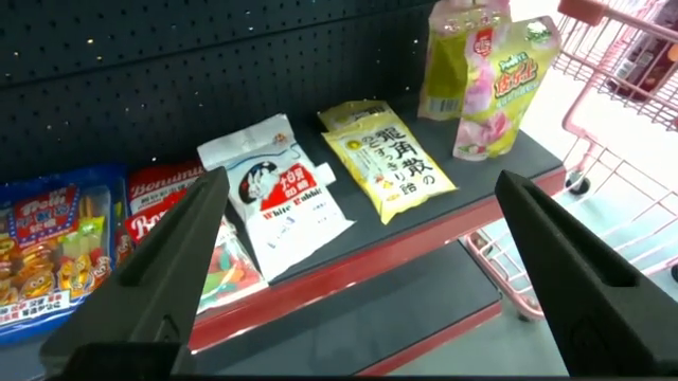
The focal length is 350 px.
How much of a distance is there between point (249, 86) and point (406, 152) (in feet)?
0.879

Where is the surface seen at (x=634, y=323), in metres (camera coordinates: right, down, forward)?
(0.060, 0.025, 0.069)

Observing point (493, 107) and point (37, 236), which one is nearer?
point (37, 236)

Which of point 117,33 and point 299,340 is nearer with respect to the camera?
point 117,33

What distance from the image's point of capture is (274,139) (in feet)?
1.720

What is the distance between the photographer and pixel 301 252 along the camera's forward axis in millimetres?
443

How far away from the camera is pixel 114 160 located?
20.67 inches

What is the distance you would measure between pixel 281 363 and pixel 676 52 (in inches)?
33.19

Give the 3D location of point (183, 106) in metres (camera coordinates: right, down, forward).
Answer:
(-0.231, -0.138, 0.518)

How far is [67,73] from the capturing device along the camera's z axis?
0.426m

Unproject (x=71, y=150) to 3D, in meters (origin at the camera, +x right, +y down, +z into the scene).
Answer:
(-0.377, -0.067, 0.488)

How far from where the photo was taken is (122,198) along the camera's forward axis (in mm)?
492

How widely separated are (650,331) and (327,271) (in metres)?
0.392

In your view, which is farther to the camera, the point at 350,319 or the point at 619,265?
the point at 350,319

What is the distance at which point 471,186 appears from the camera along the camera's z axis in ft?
1.754

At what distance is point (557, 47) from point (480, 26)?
4.62 inches

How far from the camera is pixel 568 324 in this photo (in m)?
0.087

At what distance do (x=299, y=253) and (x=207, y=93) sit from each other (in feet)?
0.934

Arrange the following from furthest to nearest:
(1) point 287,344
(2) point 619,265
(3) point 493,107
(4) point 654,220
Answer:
(4) point 654,220
(1) point 287,344
(3) point 493,107
(2) point 619,265

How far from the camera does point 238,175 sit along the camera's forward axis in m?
0.474

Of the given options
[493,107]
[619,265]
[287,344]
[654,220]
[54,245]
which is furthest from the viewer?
[654,220]

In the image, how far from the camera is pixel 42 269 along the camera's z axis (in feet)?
1.305

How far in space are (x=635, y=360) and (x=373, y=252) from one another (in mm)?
401
